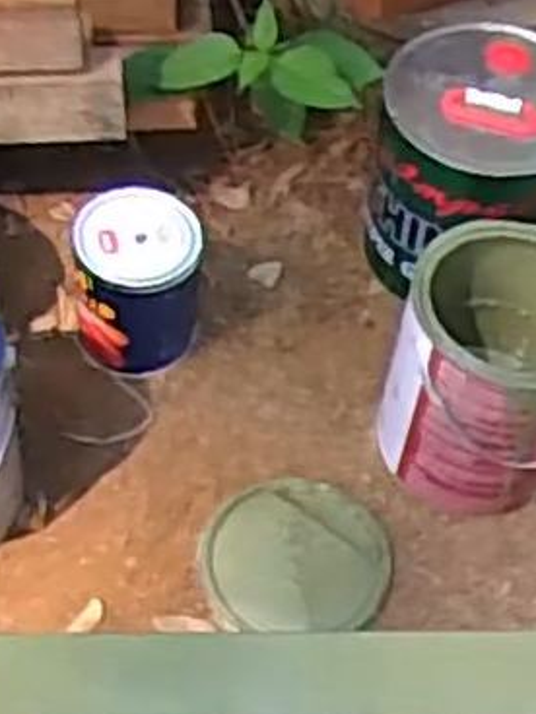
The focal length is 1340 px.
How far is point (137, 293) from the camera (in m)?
1.112
